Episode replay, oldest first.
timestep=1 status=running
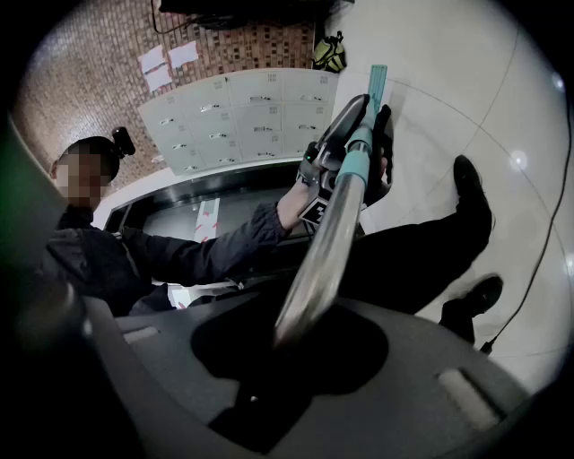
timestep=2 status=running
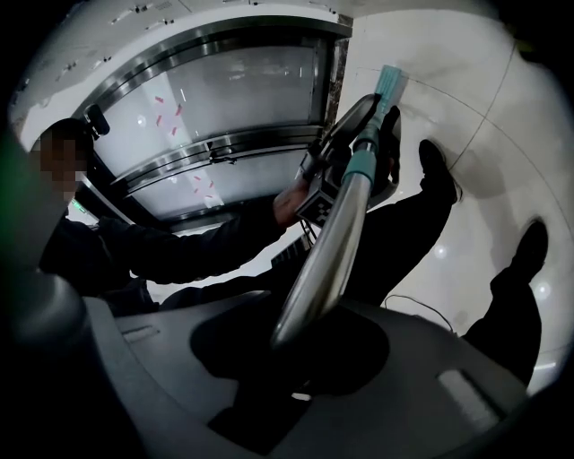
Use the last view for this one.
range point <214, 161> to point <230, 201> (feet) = 2
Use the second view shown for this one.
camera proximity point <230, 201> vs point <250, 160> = point <250, 160>
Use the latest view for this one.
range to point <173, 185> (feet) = 4
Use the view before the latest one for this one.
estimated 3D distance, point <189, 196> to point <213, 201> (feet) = 1
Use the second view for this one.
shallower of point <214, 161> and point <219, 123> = point <219, 123>
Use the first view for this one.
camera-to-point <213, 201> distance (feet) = 5
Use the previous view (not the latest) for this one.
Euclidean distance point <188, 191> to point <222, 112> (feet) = 3
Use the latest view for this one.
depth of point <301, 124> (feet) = 4
